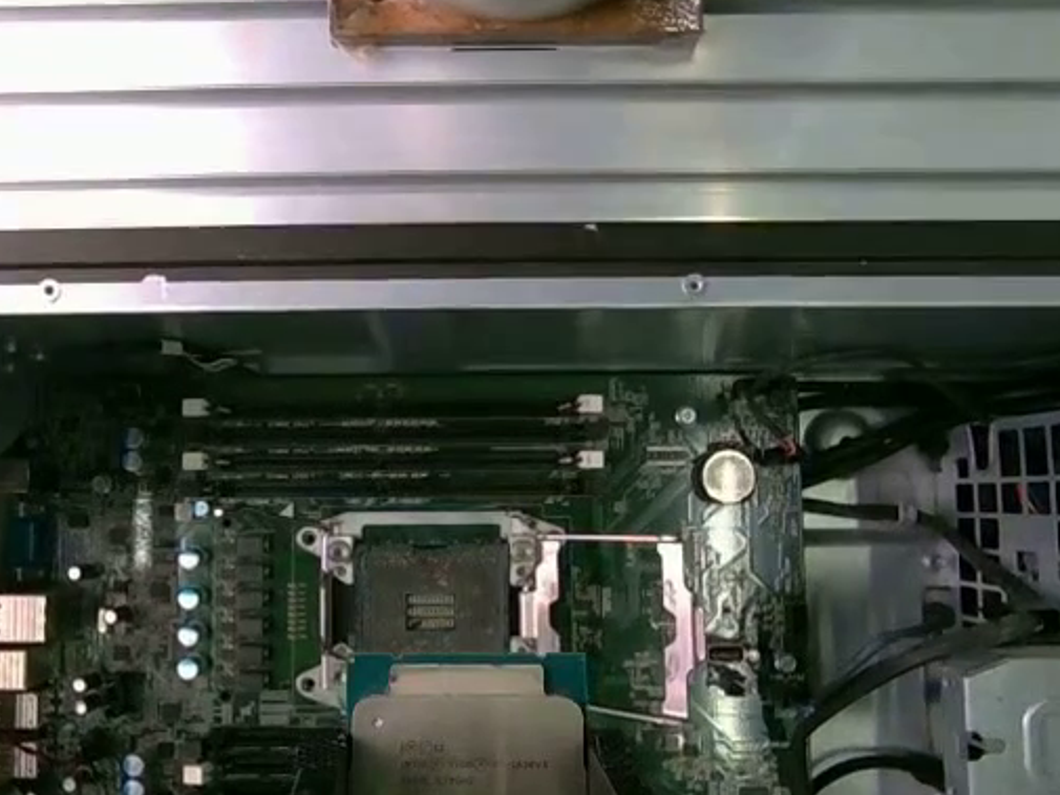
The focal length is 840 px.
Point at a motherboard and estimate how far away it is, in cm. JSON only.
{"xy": [227, 533], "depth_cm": 32.3}
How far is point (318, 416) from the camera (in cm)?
32.4
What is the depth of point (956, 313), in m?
0.19
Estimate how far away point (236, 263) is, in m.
0.18
